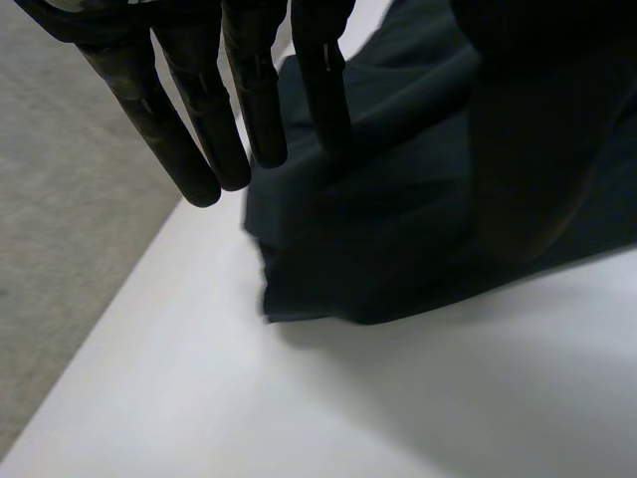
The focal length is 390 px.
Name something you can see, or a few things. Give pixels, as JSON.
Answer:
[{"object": "cloth", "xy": [398, 219]}]

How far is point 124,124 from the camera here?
501 millimetres
